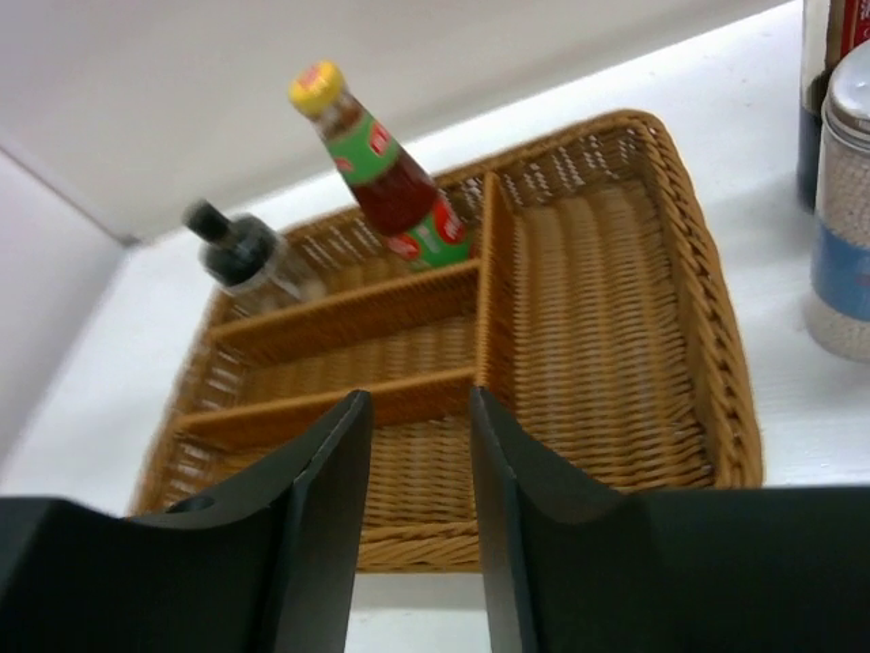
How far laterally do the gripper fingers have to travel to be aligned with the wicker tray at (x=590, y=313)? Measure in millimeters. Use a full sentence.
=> With respect to the gripper tips, the lateral displacement of the wicker tray at (x=590, y=313) is 108 millimeters right.
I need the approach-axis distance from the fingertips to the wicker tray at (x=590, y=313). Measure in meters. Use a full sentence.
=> Counting only the direction the gripper points, the wicker tray at (x=590, y=313) is ahead of the jaw tips by 0.155 meters.
